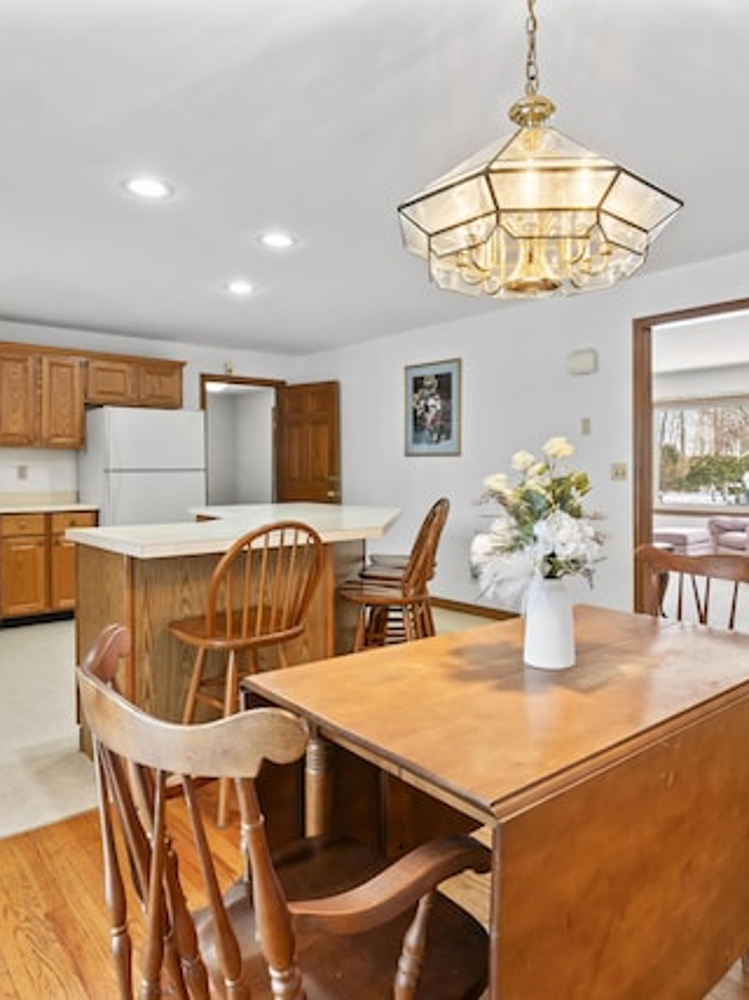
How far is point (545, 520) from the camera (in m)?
1.423
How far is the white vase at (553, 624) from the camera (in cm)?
146.5
